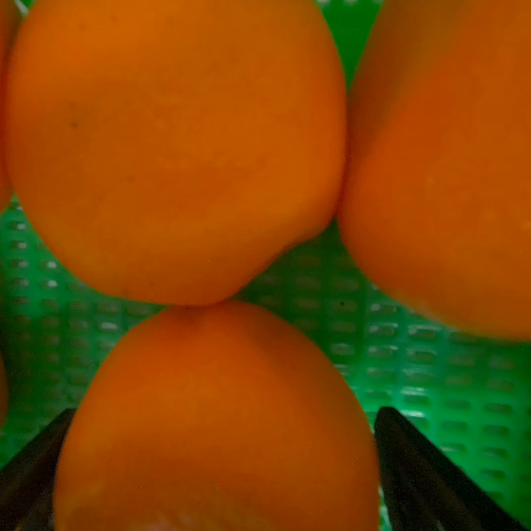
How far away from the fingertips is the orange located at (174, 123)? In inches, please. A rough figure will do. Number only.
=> 3
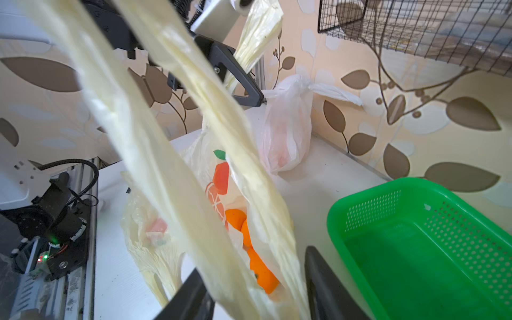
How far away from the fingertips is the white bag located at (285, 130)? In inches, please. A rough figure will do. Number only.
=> 16
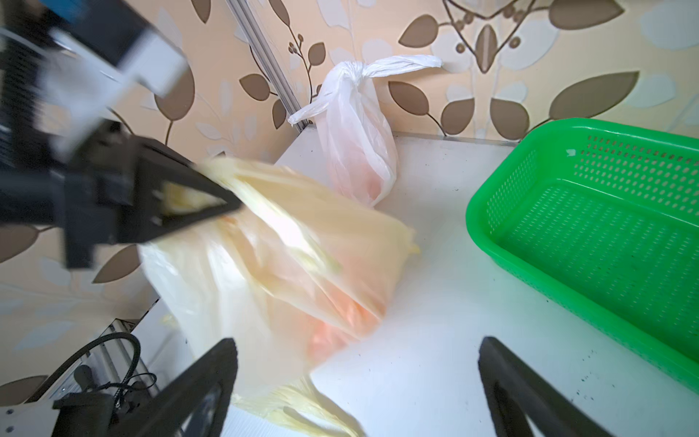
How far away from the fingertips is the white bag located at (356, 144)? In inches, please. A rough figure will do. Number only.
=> 16
